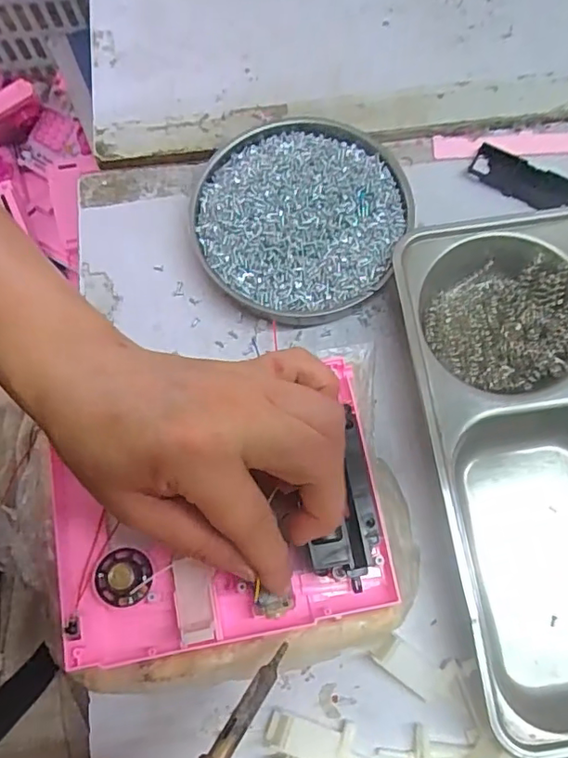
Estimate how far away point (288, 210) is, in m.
0.34
